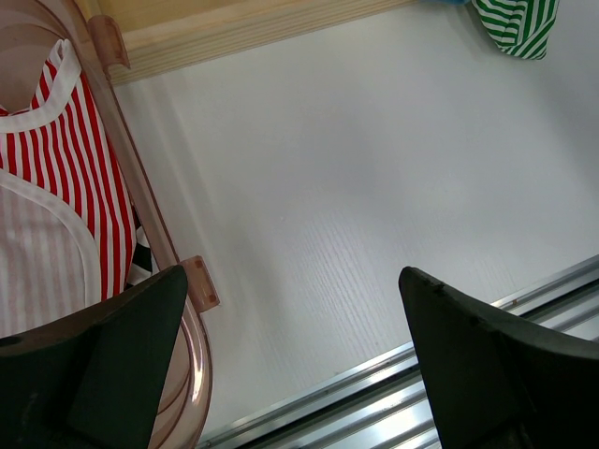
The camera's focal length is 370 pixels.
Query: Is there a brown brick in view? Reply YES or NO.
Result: NO
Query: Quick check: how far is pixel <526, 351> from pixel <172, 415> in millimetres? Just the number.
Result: 270
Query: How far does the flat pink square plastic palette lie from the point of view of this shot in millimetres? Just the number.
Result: not in this picture
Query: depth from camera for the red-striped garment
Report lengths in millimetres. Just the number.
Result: 285
